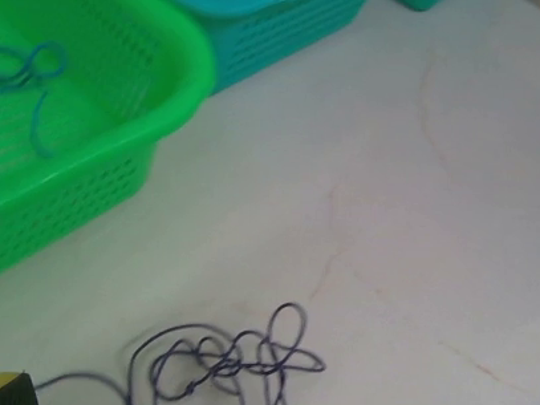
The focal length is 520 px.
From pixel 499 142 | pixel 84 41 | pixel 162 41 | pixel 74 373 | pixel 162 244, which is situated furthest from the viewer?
pixel 499 142

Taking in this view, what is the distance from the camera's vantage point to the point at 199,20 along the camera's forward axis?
0.300 m

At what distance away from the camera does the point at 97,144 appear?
0.748ft

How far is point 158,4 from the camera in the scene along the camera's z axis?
0.297m

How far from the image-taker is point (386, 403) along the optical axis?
0.279 meters

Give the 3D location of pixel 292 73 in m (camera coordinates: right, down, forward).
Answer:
(0.019, -0.107, 0.435)

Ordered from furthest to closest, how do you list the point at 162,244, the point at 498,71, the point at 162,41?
the point at 498,71 → the point at 162,244 → the point at 162,41

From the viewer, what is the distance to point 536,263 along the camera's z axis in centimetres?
35.6

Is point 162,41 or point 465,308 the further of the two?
point 465,308

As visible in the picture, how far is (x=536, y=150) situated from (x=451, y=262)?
15.7 cm

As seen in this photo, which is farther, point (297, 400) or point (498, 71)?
point (498, 71)

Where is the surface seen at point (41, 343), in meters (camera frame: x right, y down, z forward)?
(-0.117, 0.072, 0.268)

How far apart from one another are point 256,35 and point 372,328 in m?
0.208

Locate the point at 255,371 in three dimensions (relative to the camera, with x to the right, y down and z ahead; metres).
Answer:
(-0.008, 0.090, 0.278)

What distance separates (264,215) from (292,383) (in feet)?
0.360

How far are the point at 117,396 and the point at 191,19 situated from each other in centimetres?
20.6

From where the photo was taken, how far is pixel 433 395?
0.286m

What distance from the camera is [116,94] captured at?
34.6 cm

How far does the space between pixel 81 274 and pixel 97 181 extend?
6.0 cm

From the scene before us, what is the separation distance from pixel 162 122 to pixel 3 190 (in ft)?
0.245

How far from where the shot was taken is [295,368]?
0.926 ft

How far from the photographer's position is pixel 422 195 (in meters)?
0.377

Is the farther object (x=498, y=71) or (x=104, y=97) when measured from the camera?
(x=498, y=71)
